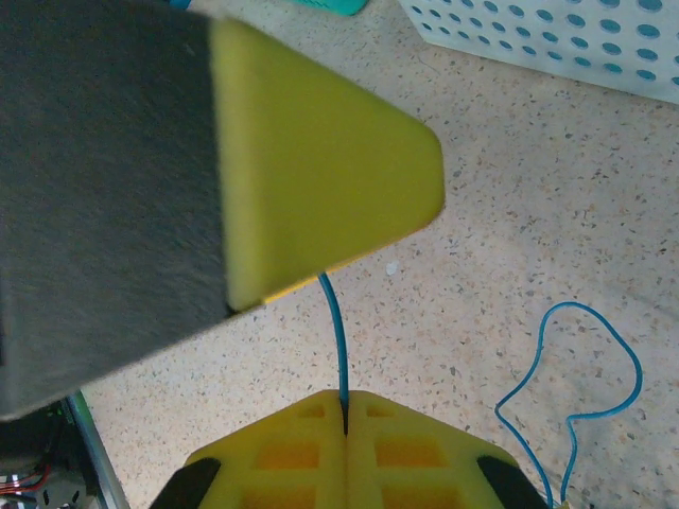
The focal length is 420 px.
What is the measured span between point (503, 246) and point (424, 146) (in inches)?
7.21

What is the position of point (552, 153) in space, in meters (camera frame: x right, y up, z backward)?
(0.117, 0.058, -0.228)

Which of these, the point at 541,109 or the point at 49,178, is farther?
the point at 541,109

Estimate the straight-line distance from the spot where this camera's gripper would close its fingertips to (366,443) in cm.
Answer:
2.6

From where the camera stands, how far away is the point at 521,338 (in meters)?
0.21

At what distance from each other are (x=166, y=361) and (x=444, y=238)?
10.16 inches

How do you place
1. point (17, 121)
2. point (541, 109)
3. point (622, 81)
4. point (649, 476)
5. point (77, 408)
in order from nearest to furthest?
point (17, 121), point (649, 476), point (622, 81), point (541, 109), point (77, 408)

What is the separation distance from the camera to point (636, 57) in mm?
183

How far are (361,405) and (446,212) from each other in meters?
0.19

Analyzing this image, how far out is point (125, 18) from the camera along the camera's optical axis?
0.05 metres

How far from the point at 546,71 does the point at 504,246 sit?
4.09 inches

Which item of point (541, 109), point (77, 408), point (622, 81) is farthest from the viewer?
point (77, 408)

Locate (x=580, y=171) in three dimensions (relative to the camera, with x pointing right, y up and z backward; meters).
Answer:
(0.126, 0.046, -0.217)

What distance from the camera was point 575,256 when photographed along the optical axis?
0.21 meters

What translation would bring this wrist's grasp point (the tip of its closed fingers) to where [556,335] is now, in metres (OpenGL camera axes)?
(0.105, -0.003, -0.110)

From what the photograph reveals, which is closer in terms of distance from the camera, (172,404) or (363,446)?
(363,446)

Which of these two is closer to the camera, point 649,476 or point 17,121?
point 17,121

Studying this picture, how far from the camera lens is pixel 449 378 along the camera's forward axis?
0.23 metres

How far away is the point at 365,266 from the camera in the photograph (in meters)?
0.27

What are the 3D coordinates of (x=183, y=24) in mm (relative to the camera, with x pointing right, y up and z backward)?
(-18, 27, -47)

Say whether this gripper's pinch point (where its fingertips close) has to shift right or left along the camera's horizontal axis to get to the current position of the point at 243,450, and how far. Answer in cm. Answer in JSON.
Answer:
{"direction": "left", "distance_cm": 1.7}

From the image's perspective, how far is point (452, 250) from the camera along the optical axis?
9.62 inches

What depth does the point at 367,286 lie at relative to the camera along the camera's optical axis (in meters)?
0.27

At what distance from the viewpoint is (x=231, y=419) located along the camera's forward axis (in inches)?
11.81

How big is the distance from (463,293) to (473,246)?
28mm

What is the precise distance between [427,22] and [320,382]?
0.787 feet

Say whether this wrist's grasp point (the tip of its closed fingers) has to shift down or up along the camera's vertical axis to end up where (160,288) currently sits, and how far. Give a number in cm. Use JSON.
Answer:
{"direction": "up", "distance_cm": 3.1}
